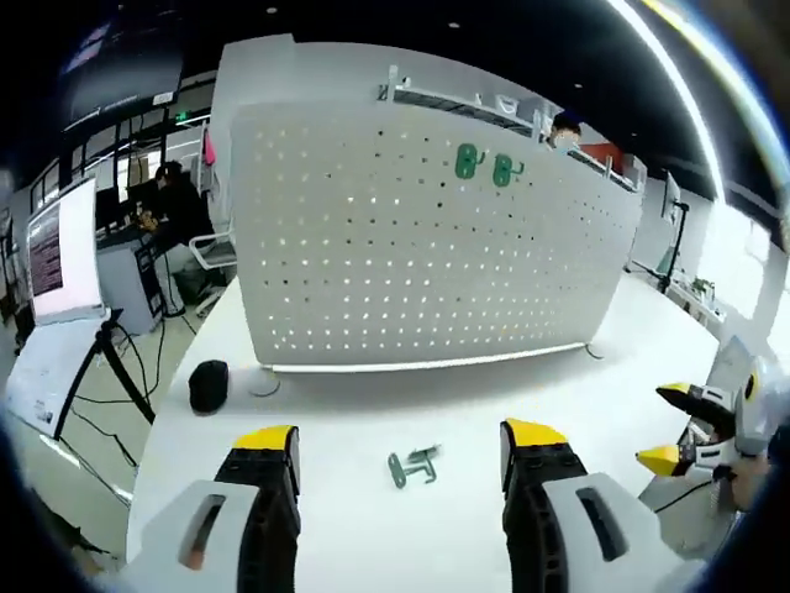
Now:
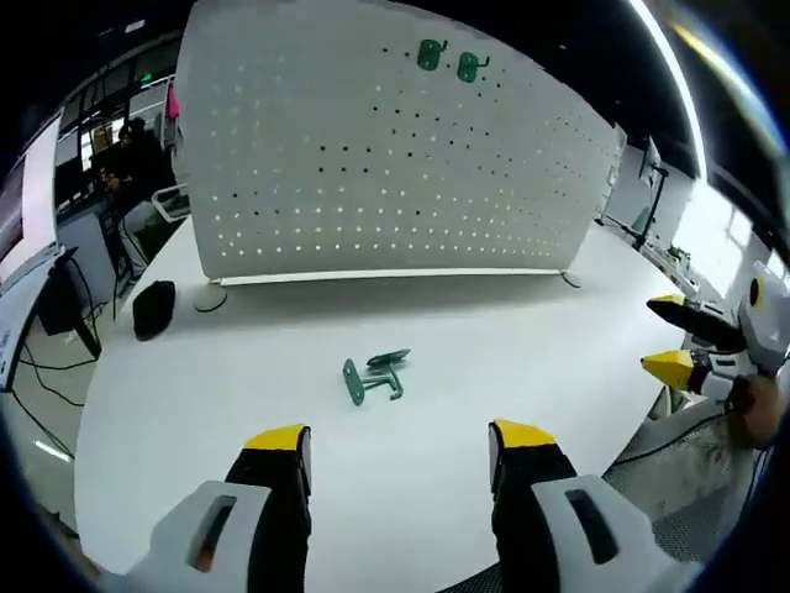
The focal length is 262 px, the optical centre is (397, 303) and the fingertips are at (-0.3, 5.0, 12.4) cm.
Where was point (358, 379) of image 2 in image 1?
[400, 468]
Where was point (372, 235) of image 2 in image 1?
[412, 333]
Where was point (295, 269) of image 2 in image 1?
[343, 361]
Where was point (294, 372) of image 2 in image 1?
[346, 460]
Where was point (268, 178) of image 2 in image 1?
[314, 270]
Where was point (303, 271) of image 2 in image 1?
[349, 363]
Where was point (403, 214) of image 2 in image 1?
[440, 315]
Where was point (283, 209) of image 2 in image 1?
[329, 304]
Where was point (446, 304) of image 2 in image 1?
[479, 392]
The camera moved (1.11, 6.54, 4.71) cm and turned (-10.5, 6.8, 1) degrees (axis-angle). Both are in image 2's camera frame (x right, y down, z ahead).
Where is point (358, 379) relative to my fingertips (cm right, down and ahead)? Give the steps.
Same point in image 1: (400, 468)
Lens distortion: too large to triangulate
Estimated depth ≈ 21.7 cm
Right of the camera ≈ -3.4 cm
Down from the camera ≈ 6.5 cm
Offset = (right, down, depth) − fingertips = (-3.4, 6.5, 21.7) − (-0.3, 5.0, 12.4) = (-3.1, 1.5, 9.3) cm
Is that point where the fingertips would close? no
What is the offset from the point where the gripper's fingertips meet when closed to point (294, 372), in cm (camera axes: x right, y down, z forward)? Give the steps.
Same point in image 1: (346, 460)
Lens distortion: too large to triangulate
Estimated depth ≈ 23.2 cm
Right of the camera ≈ -9.9 cm
Down from the camera ≈ 6.6 cm
Offset = (right, down, depth) − fingertips = (-9.9, 6.6, 23.2) − (-0.3, 5.0, 12.4) = (-9.6, 1.6, 10.8) cm
Is that point where the fingertips would close? no
